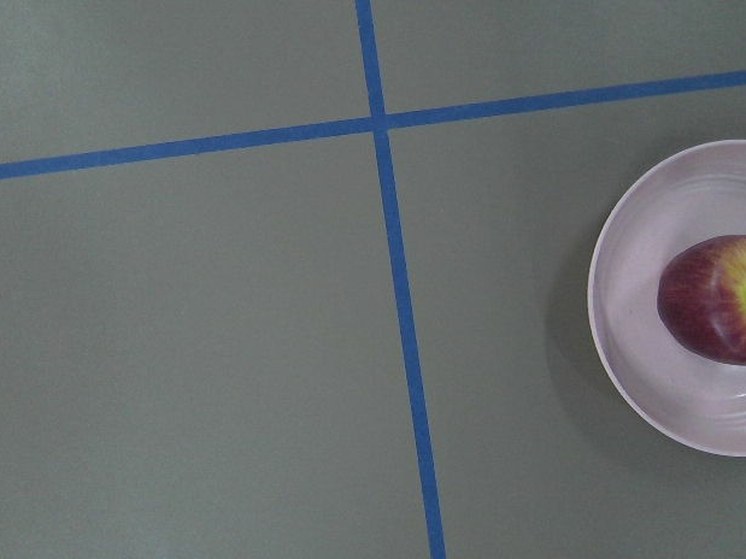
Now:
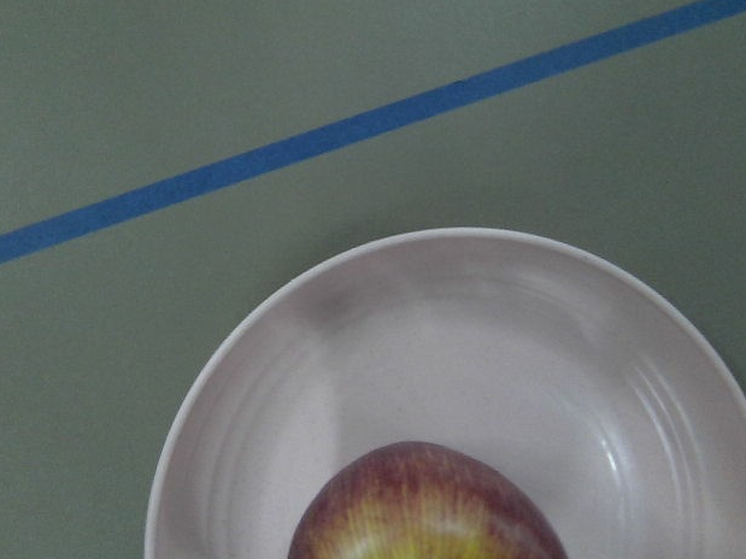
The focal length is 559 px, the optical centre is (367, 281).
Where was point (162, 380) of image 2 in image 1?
[574, 197]
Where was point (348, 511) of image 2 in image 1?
[725, 244]
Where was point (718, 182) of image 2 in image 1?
out of view
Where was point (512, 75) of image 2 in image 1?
out of view
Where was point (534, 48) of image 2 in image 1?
out of view
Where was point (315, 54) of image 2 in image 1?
[681, 42]
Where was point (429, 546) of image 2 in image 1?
out of view
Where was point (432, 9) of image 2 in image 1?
out of view
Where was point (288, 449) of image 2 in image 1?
[639, 243]
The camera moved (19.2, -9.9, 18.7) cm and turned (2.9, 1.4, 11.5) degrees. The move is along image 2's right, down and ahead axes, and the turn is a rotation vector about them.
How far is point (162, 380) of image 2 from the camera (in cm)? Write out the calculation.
Match in image 1: (574, 197)
Lens distortion: small
Without the rotation = (574, 197) rotated by (-2.9, -1.4, -11.5) degrees = (539, 189)
Disparity in x = 539 - 162 = 377 px
Pixels from centre = 539 - 367 = 172 px
Depth = (focal length * move right - pixels from centre * move ahead) / disparity = (559 * 19.2 - 172 * 18.7) / 377 = (10732.8 - 3216.4) / 377 = 7516.4 / 377 = 19.9 cm
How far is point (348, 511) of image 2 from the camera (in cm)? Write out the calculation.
Match in image 1: (725, 244)
Lens distortion: small
Without the rotation = (725, 244) rotated by (-2.9, -1.4, -11.5) degrees = (693, 205)
Disparity in x = 693 - 348 = 345 px
Pixels from centre = 693 - 367 = 326 px
Depth = (focal length * move right - pixels from centre * move ahead) / disparity = (559 * 19.2 - 326 * 18.7) / 345 = (10732.8 - 6096.2) / 345 = 4636.6 / 345 = 13.4 cm
